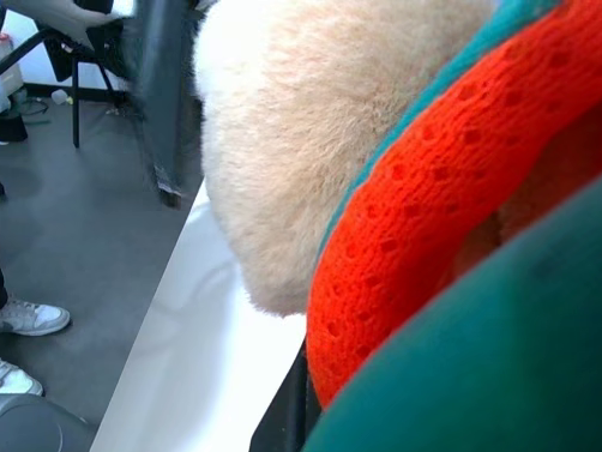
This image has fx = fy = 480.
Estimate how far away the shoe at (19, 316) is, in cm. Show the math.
Real span ~ 8.1 cm
Opposite edges: (19, 300), (19, 333)
Apparent span = 333 - 300 = 33 px
Depth = focal length * real span / apparent span = 480 * 8.1 / 33 = 117.8 cm
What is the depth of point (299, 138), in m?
0.072
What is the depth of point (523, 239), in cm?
6.1
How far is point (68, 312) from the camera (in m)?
1.163
